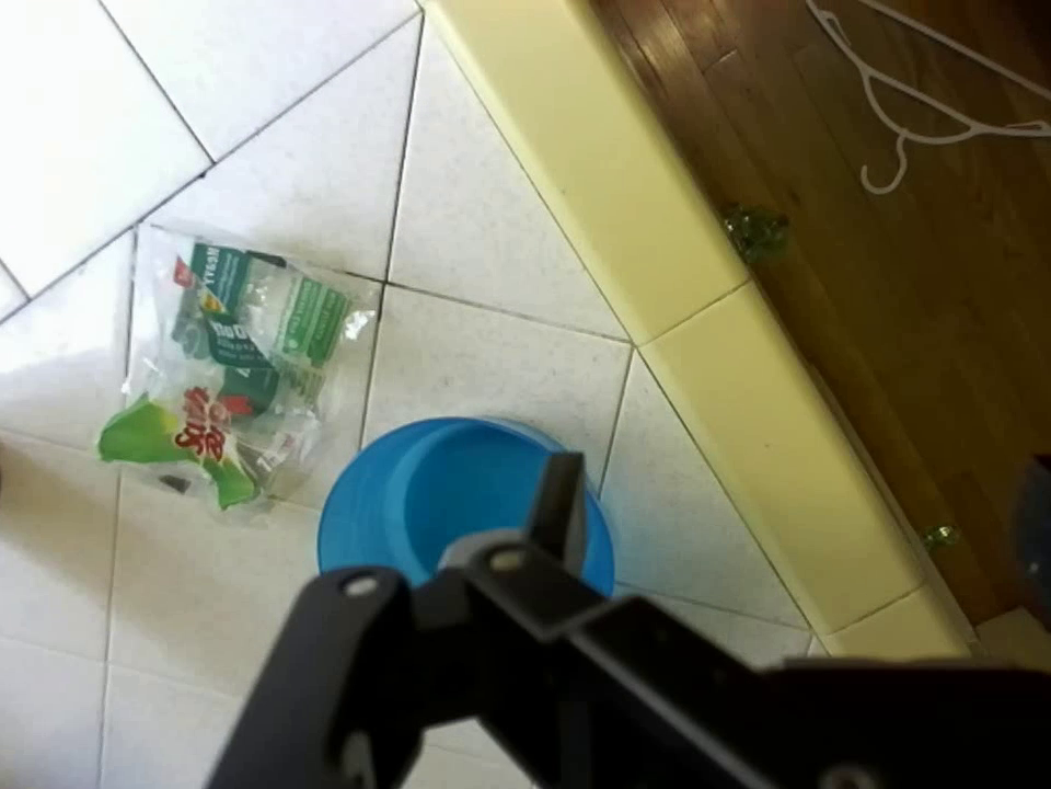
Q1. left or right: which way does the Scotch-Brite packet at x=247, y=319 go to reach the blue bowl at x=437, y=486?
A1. right

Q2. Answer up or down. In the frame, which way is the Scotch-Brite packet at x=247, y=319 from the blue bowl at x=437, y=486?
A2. up

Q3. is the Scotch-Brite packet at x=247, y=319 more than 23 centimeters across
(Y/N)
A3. N.

